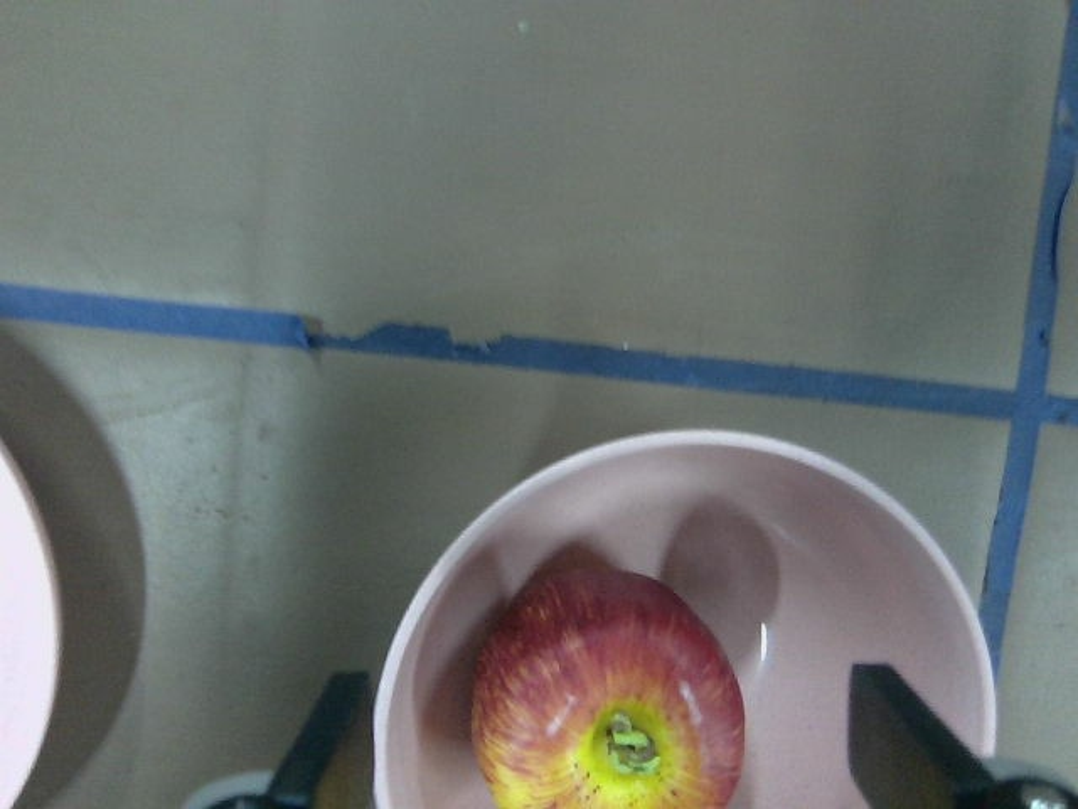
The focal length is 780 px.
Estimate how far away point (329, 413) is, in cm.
24.0
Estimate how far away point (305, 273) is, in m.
0.236
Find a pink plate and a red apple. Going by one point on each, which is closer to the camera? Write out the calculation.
Pink plate: pixel (27, 577), depth ≈ 22.0 cm
Red apple: pixel (608, 707), depth ≈ 18.4 cm
Compare the depths: 18.4 < 22.0
Answer: red apple
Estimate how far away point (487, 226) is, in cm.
23.8
